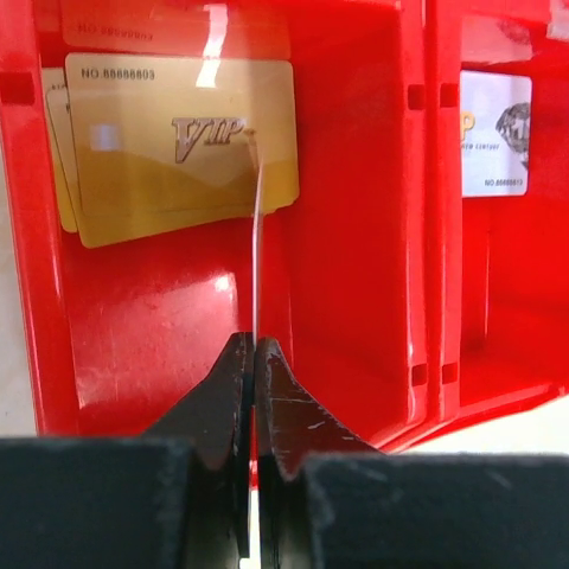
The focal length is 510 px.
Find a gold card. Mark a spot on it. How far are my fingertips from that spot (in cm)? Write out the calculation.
Where the fingertips would meet: pixel (252, 351), depth ~ 14.9 cm
Gold card: pixel (165, 112), depth ~ 18.0 cm
Forward = object depth - fingertip depth = 18.0 - 14.9 = 3.1 cm
Right of the fingertips ~ -3.1 cm
Down from the fingertips ~ -8.0 cm
Straight-line distance = sqrt(forward**2 + right**2 + down**2) = sqrt(3.1**2 + (-3.1)**2 + (-8.0)**2) = 9.1 cm
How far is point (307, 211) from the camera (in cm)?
20.9
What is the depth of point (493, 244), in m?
0.268
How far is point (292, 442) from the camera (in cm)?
7.4
